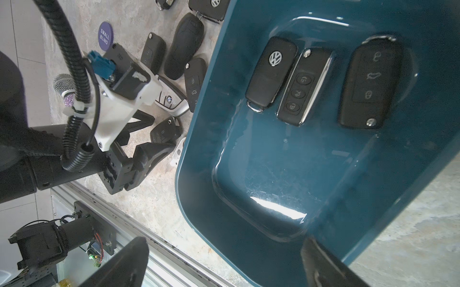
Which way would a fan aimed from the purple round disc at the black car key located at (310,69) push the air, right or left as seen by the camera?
Right
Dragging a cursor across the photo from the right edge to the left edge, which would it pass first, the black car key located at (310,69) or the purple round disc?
The black car key
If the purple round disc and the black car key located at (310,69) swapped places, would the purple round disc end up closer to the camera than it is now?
Yes
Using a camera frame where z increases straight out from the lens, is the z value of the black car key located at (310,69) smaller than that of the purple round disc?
Yes
